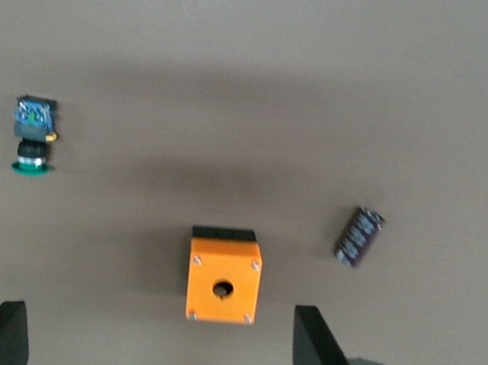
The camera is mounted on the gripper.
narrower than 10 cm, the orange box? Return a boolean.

true

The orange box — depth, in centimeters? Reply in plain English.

Roughly 45.8 cm.

